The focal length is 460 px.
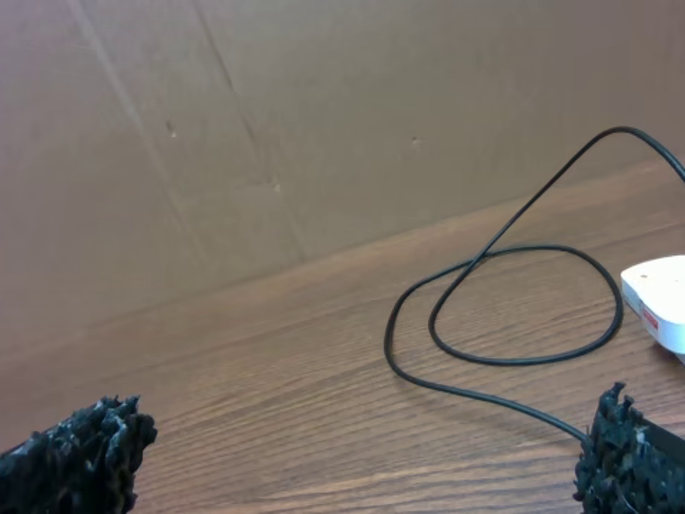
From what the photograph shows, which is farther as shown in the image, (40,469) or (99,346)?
(99,346)

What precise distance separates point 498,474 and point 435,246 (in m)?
0.325

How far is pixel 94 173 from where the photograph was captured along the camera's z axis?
64.4 centimetres

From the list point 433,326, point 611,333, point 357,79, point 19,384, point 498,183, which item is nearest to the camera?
point 611,333

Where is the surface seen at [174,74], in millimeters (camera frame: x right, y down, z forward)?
(-205, -224, 577)

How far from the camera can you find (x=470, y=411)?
323 mm

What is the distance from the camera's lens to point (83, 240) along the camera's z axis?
0.690 m

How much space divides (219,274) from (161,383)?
0.689 ft

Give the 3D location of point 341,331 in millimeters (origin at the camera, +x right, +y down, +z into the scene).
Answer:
(0, 76, 472)

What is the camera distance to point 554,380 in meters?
0.318

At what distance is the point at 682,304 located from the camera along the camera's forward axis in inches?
10.44

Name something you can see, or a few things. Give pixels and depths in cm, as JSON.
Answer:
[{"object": "coil", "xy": [514, 306], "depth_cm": 40.7}]

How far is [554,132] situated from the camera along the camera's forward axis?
0.559 m

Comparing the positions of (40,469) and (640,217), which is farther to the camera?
(640,217)

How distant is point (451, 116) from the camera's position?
1.850 feet

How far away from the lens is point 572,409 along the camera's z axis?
0.292 metres

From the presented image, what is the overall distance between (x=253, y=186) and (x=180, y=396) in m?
0.284

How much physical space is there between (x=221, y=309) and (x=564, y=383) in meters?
0.444
